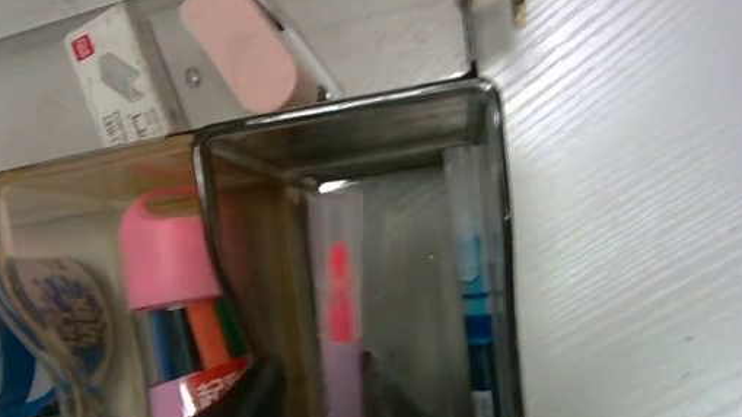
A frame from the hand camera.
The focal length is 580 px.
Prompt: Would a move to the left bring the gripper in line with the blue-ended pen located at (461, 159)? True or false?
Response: false

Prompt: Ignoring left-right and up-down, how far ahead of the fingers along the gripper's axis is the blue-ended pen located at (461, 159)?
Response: 7.7 cm

